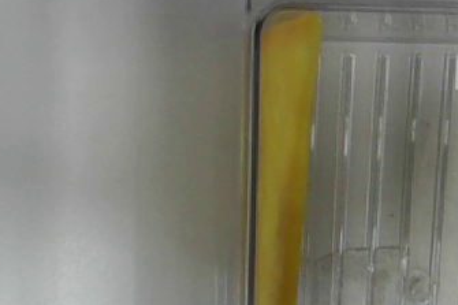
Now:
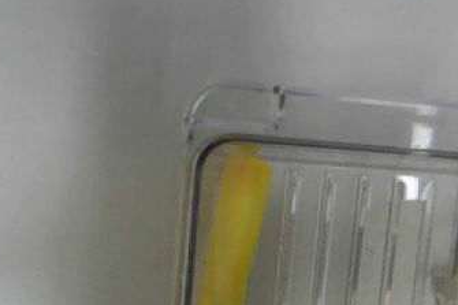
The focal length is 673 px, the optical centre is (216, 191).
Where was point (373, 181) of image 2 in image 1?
[426, 56]
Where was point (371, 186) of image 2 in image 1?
[423, 61]
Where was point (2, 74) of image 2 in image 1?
out of view
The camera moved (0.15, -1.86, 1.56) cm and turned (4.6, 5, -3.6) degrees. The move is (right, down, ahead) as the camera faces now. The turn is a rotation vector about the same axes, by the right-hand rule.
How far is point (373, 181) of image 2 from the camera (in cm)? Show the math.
Same point in image 1: (426, 56)
Lens distortion: small
Without the rotation = (426, 56) rotated by (-4.6, -5, 3.6) degrees = (367, 125)
Shift in y = 125 − 181 = -56 px
Pixels from centre = 125 − 191 = -66 px
Depth = (focal length × move down − pixels from centre × move ahead) / shift = (673 × (-1.86) − (-66) × 1.56) / (-56) = (-1251.78 − (-102.96)) / (-56) = -1148.82 / (-56) = 20.5 cm
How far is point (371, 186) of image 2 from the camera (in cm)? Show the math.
Same point in image 1: (423, 61)
Lens distortion: small
Without the rotation = (423, 61) rotated by (-4.6, -5, 3.6) degrees = (364, 130)
Shift in y = 130 − 186 = -56 px
Pixels from centre = 130 − 191 = -61 px
Depth = (focal length × move down − pixels from centre × move ahead) / shift = (673 × (-1.86) − (-61) × 1.56) / (-56) = (-1251.78 − (-95.16)) / (-56) = -1156.62 / (-56) = 20.7 cm
